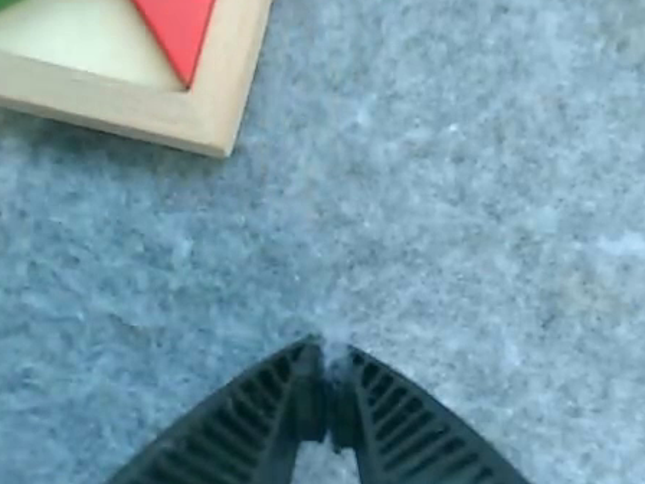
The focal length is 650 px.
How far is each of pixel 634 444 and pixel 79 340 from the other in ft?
0.381

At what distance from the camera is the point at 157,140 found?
0.136 meters

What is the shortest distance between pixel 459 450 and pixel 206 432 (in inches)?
1.50

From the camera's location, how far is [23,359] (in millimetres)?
137

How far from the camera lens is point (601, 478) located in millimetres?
131

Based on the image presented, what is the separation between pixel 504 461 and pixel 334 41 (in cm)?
9.5

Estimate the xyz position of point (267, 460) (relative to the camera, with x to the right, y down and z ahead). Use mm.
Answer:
(-8, 31, 95)

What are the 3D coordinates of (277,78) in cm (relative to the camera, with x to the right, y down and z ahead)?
(-1.0, -3.6, 14.3)

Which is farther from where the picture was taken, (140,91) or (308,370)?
(140,91)

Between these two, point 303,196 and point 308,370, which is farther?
point 303,196

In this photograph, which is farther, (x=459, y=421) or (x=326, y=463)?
(x=326, y=463)

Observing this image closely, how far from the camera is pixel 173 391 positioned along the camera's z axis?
0.136m

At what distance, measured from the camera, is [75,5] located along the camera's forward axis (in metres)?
0.144

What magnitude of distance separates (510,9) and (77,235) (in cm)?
10.6

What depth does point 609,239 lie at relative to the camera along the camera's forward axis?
0.447 ft

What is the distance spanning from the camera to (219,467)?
9.4cm

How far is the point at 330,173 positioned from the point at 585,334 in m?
0.064

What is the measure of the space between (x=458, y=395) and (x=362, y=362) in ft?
0.092

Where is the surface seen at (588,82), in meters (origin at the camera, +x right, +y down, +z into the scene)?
(0.059, -0.035, 0.140)

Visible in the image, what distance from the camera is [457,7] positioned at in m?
0.143

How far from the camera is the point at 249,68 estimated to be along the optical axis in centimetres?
13.7
